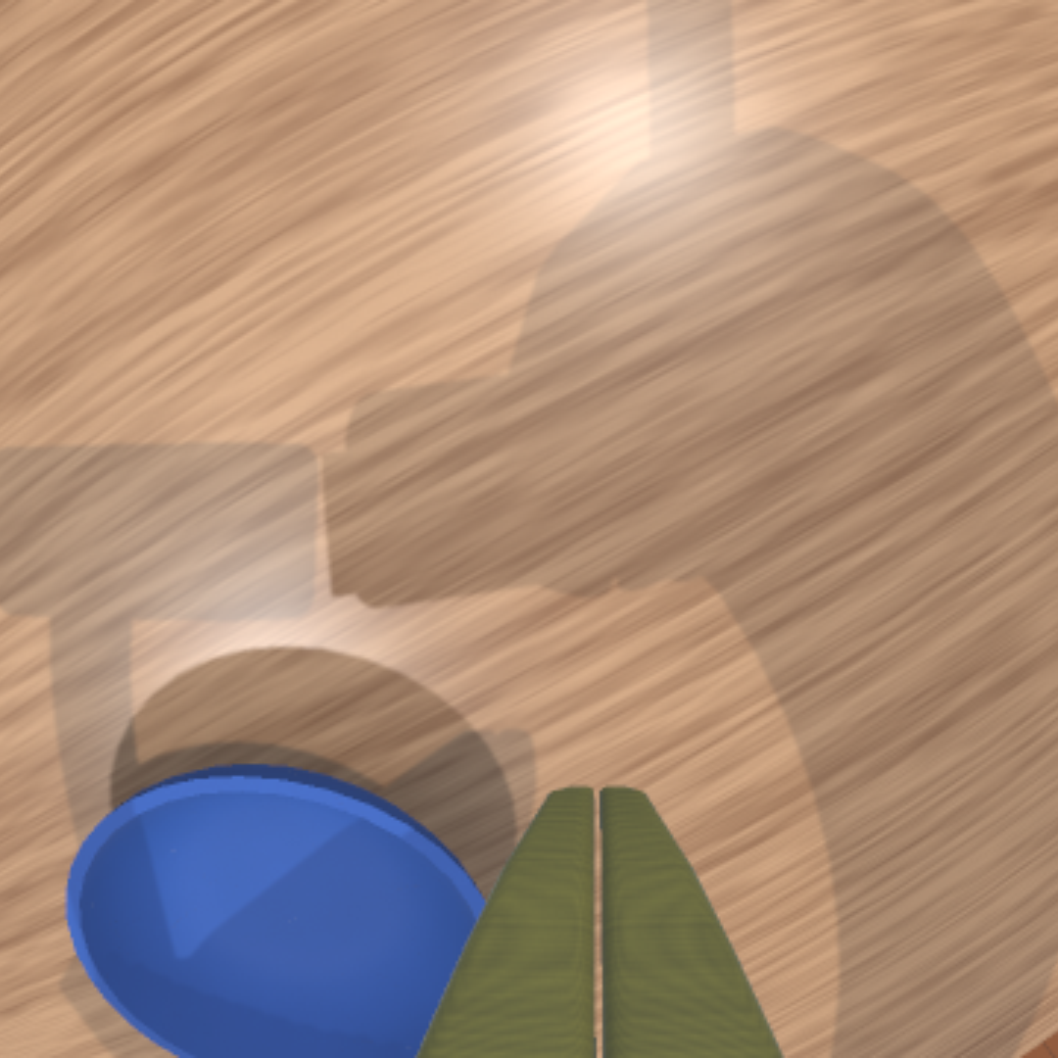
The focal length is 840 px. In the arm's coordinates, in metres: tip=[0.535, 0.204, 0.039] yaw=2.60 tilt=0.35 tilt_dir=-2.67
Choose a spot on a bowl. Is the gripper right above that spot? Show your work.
Bowl: at (268, 915)
Spot straight below the gripper: (554, 676)
Gap right in the picture ≈ -0.065 m
Gap up in the picture ≈ -0.051 m
Picture right, in the arm's axes = (cos(yaw), sin(yaw)) = (cos(2.60), sin(2.60)) = (-0.857, 0.516)
Picture up, in the arm's axes = (-sin(yaw), cos(yaw)) = (-0.516, -0.857)
Move = gap right × picture right + gap up × picture up = -0.065 × (-0.857, 0.516) + (-0.051) × (-0.516, -0.857) = (0.082, 0.010) m
Target = tip + move = (0.535, 0.204) + (0.082, 0.010) = (0.617, 0.214) m
Length of the move = √(0.082² + 0.010²) = 0.083 m
Lined up (within 0.02 m)? 0.083 ≥ 0.02, so no
